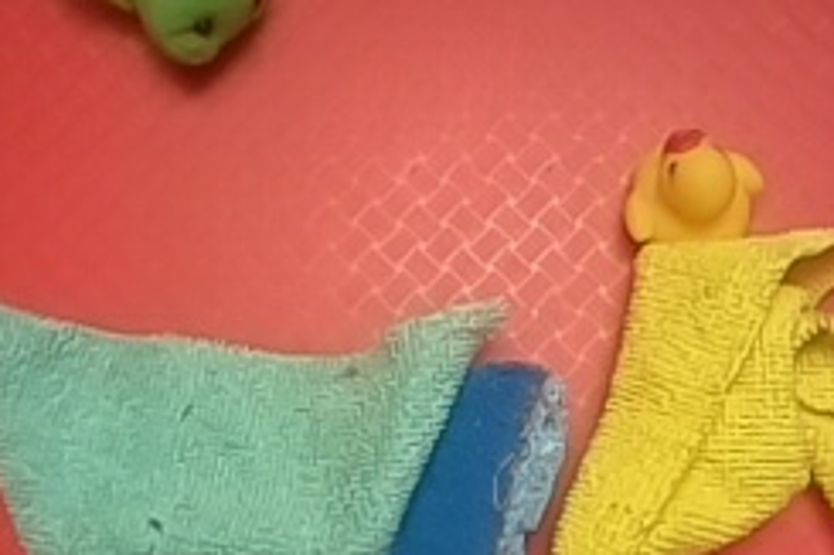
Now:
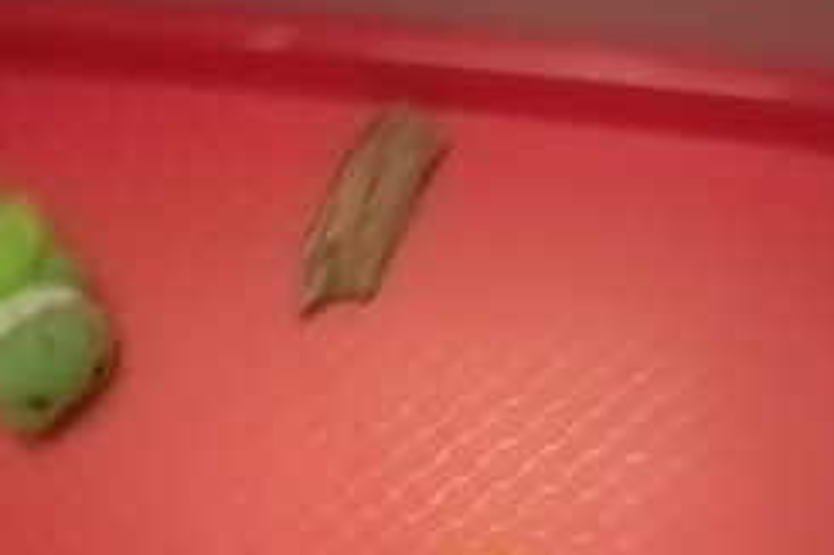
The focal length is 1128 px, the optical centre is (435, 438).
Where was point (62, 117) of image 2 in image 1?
out of view
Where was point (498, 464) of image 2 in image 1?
[677, 57]
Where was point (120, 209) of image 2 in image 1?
out of view
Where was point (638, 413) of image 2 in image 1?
out of view
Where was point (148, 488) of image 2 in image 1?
[318, 120]
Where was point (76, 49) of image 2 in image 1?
out of view
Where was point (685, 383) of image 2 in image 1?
out of view
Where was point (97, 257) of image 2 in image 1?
out of view
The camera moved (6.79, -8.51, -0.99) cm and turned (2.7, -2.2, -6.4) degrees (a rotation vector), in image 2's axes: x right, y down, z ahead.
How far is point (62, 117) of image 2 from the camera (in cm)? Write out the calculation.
In image 1: out of view, so can't triangulate
Depth by eye ≈ 32.4 cm
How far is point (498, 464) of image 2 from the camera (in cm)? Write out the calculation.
In image 1: (677, 57)
Lens distortion: small
With the camera's turn undone = (677, 57) rotated by (-2.7, 2.2, 6.4) degrees = (757, 143)
Parallax in y = 143 - 464 = -321 px
Pixels from centre = 143 - 438 = -295 px
Depth = (focal length · move down - pixels from centre · move ahead) / parallax = (1128 · (-8.51) - (-295) · (-0.99)) / (-321) = (-9599.28 - 292.05) / (-321) = -9891.33 / (-321) = 30.8 cm
